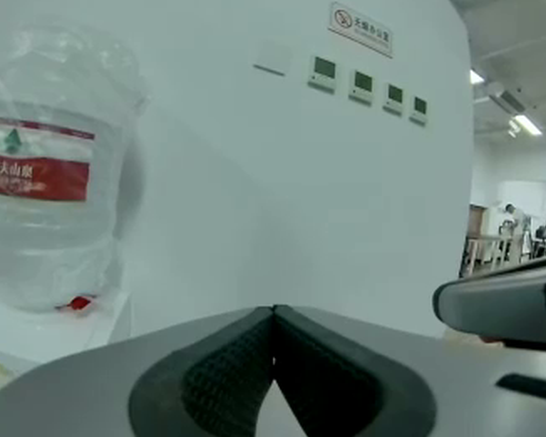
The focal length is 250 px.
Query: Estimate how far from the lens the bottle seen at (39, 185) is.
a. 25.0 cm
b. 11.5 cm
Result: a. 25.0 cm
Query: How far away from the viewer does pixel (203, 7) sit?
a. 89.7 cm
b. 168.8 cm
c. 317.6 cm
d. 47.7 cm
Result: d. 47.7 cm
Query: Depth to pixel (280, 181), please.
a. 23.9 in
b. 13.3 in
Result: a. 23.9 in
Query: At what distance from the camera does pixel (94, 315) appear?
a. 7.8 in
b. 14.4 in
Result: b. 14.4 in
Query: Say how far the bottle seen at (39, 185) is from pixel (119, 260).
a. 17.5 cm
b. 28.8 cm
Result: b. 28.8 cm
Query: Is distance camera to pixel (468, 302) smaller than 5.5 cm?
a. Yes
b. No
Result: b. No
